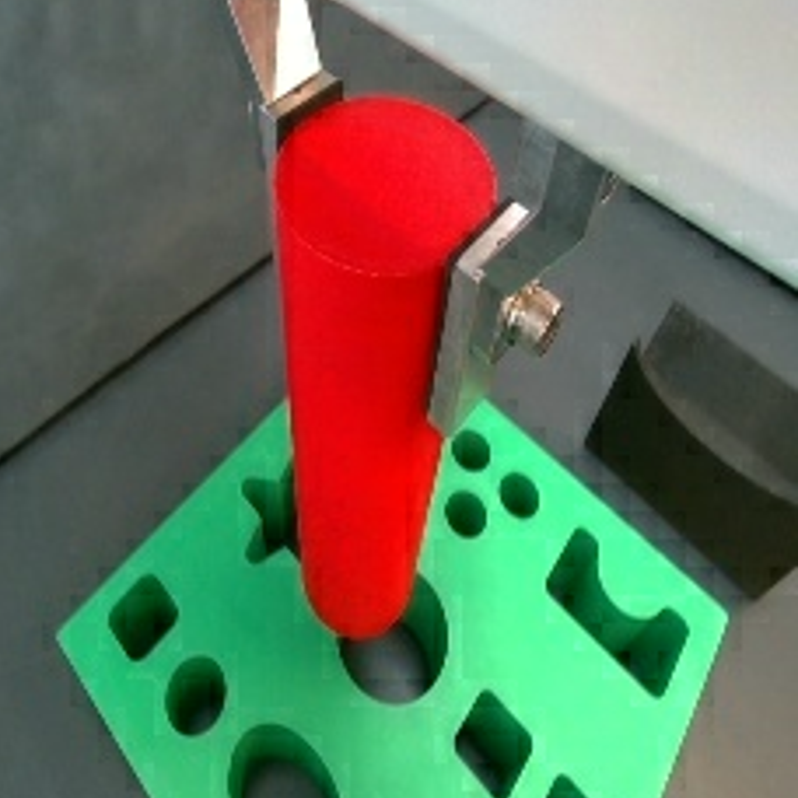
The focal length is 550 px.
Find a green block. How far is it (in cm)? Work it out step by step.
Position in the image: (568, 659)
Edges: (61, 640), (719, 640)
Apparent size = 719 − 61 = 658 px
Real size ≈ 30.9 cm
Depth = focal length × real size / apparent size = 550 × 30.9 / 658 = 25.8 cm
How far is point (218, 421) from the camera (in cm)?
36.8
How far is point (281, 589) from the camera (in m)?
0.264
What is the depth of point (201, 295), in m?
0.410
